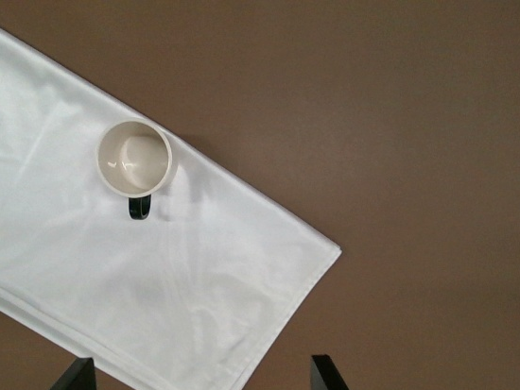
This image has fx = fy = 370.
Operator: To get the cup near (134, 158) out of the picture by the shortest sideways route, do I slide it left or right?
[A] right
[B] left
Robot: B
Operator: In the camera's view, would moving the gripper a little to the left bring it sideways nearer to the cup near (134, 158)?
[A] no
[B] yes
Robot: B
